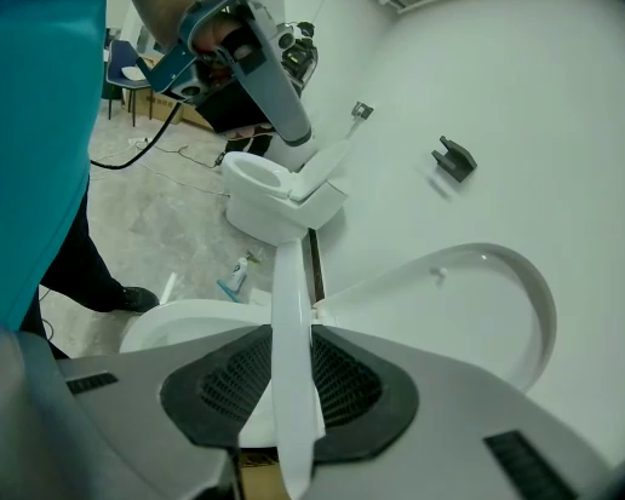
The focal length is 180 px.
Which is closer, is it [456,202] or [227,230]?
[456,202]

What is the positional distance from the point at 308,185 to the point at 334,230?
408 mm

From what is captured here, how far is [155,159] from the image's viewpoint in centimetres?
104.9

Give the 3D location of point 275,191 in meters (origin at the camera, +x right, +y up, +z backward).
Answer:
(-0.200, 0.319, -0.949)

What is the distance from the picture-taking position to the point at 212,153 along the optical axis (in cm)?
151.2

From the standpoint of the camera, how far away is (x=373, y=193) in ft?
3.424

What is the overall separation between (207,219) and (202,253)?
0.273 m

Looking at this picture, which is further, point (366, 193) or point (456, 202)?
point (366, 193)

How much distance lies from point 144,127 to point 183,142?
0.483 m

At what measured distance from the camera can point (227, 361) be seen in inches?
2.61

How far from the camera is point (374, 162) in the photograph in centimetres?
110.4

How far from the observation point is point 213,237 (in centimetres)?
102.4

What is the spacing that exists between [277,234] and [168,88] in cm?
113.7

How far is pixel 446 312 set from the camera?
33.9 centimetres

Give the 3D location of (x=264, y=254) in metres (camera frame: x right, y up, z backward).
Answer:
(-0.318, -0.035, -1.187)

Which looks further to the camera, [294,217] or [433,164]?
[294,217]

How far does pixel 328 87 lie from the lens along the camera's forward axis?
1.716 metres
